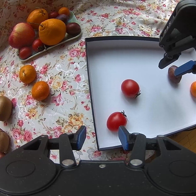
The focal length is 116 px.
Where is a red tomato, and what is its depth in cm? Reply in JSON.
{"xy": [116, 121], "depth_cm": 19.6}
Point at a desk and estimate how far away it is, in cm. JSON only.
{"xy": [64, 93], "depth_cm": 22.9}
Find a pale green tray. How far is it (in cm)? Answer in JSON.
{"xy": [71, 37], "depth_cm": 25.7}
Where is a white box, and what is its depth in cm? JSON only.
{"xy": [148, 108], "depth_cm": 22.9}
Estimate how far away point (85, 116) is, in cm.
22.1
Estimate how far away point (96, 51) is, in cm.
24.7
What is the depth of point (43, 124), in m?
0.214
